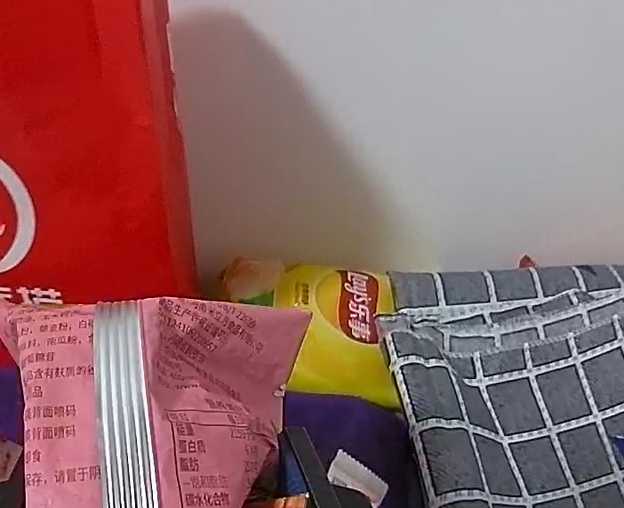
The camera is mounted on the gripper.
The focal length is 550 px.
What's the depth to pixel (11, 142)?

Estimated at 22.6 cm.

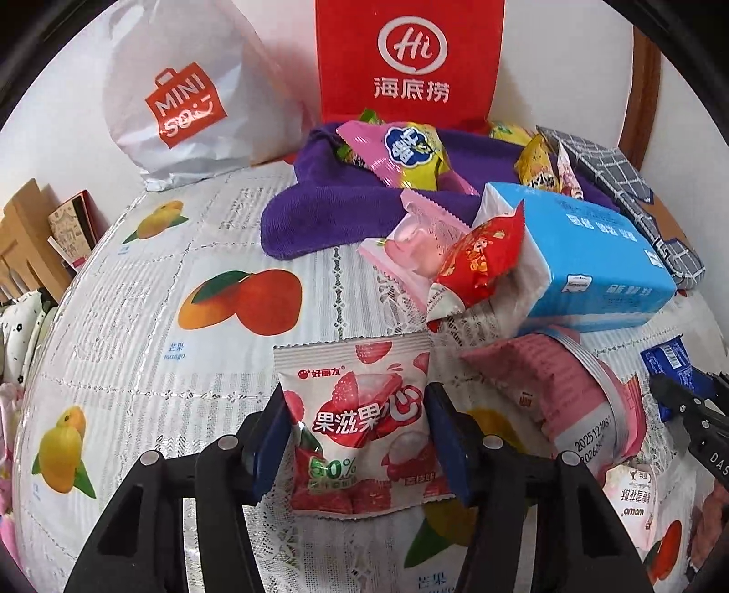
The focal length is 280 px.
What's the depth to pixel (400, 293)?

Estimated at 16.4 cm.

